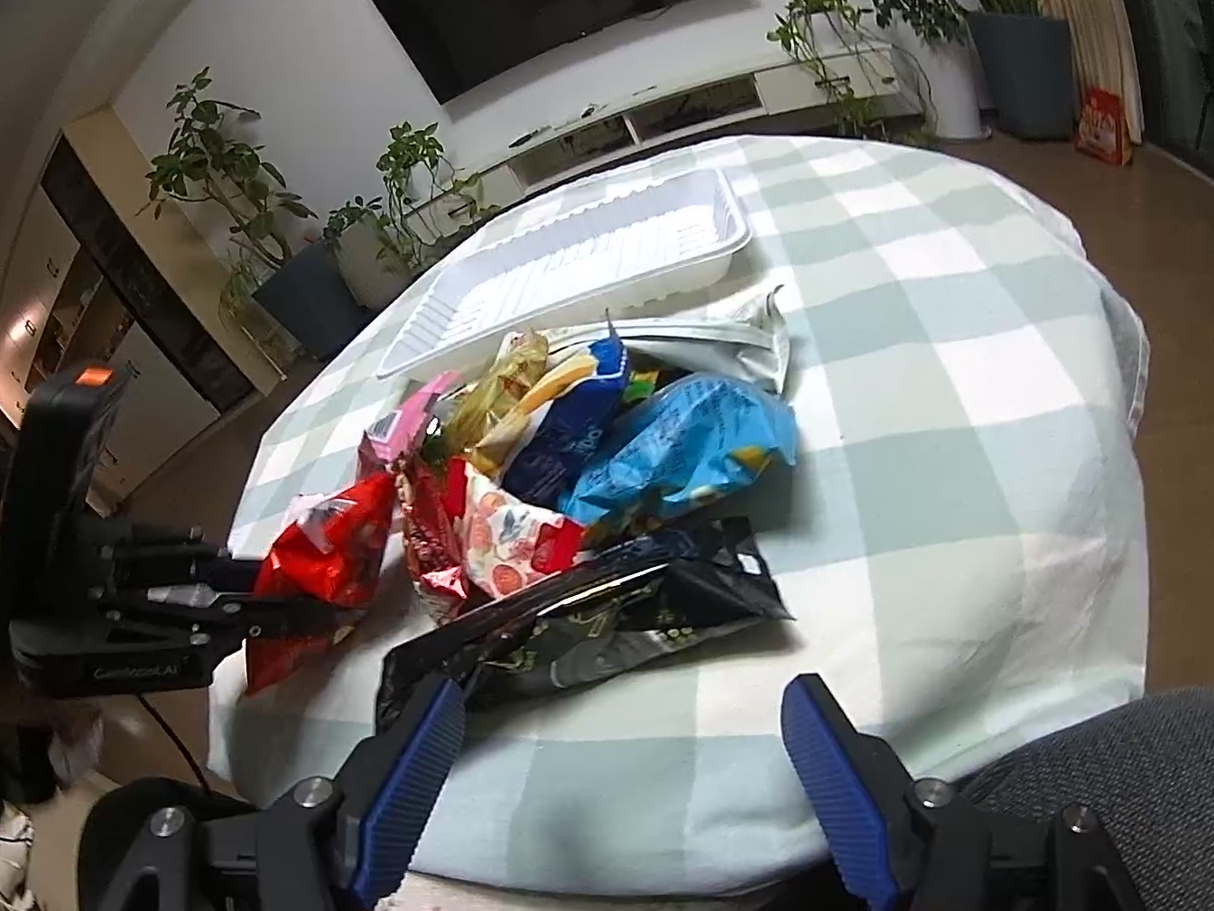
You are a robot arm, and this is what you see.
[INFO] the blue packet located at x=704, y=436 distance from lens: 18.6 cm
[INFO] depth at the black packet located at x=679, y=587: 15.5 cm
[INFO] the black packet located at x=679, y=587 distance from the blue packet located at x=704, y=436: 5.9 cm
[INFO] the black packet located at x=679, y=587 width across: 3.7 cm
